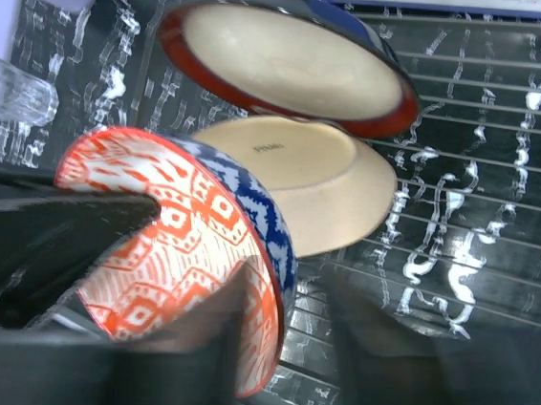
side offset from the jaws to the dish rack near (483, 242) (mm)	right 174
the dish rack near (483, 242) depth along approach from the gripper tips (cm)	11.4
